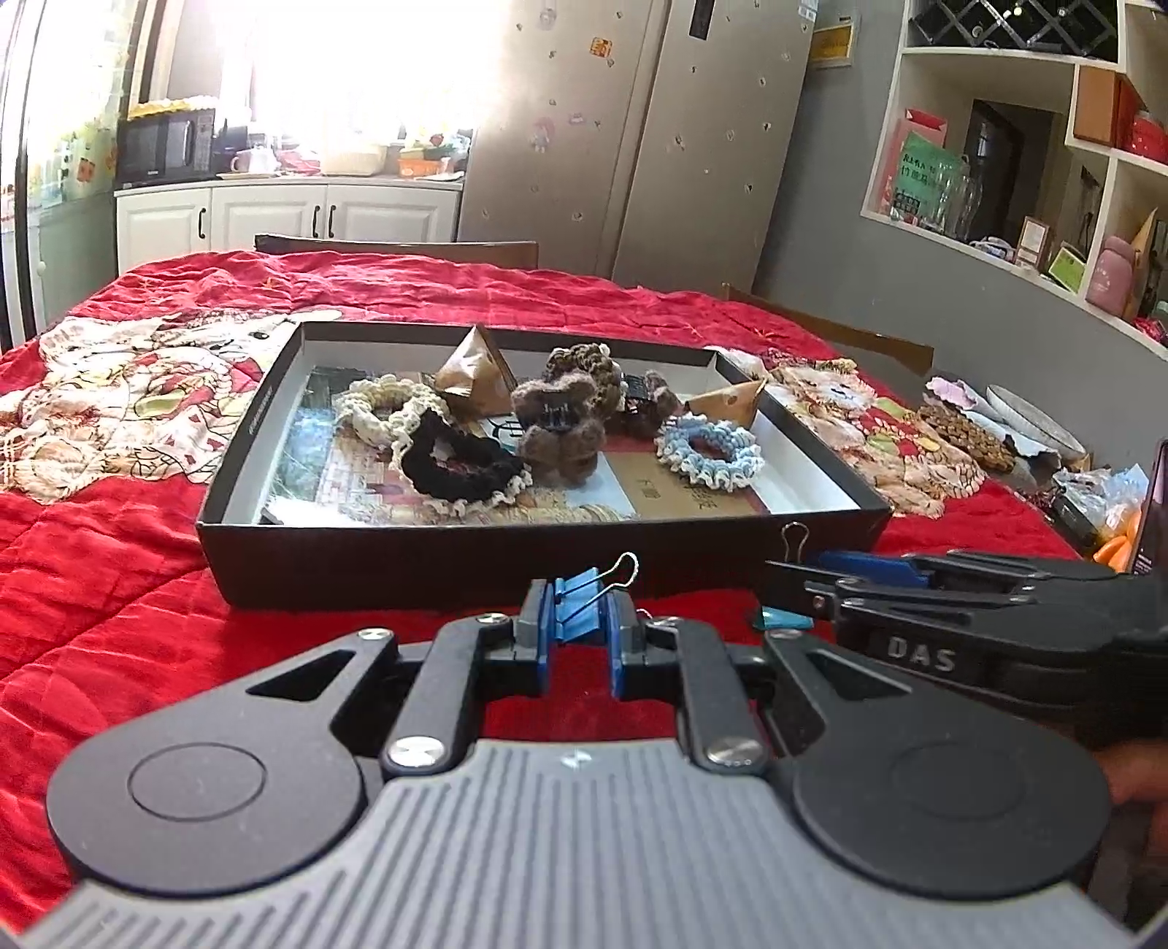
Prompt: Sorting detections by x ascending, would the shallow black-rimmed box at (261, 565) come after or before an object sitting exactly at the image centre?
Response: before

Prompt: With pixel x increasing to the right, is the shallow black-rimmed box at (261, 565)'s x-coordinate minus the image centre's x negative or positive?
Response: negative

